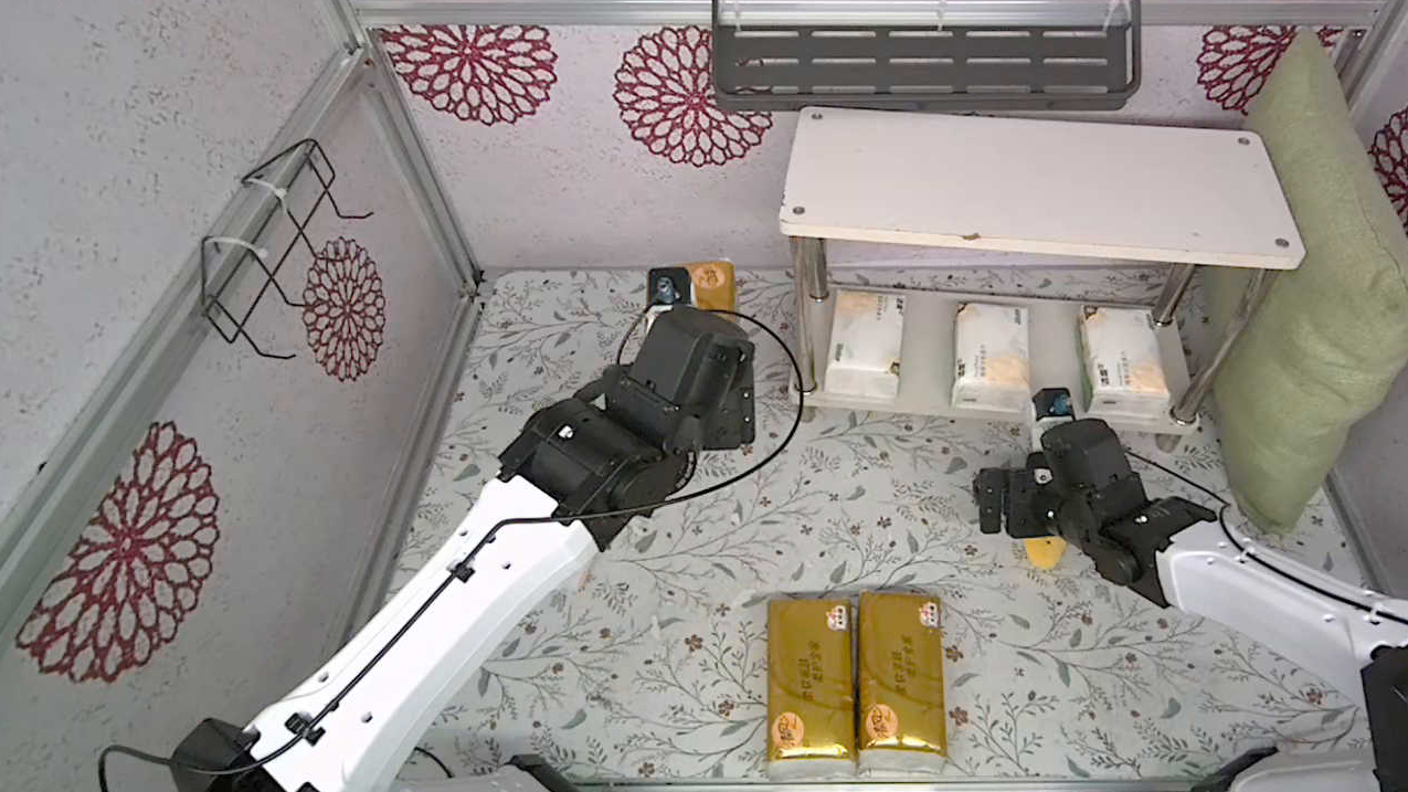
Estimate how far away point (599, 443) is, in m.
0.488
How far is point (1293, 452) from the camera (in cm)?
87.9
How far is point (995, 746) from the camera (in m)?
0.820
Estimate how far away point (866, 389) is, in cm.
99.5
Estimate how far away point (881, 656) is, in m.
0.803
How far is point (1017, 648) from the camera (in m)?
0.884
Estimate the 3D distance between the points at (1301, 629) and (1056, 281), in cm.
77.3
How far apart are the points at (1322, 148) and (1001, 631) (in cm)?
60.3
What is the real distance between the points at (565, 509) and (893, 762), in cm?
48.3
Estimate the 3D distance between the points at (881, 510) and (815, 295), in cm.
30.9
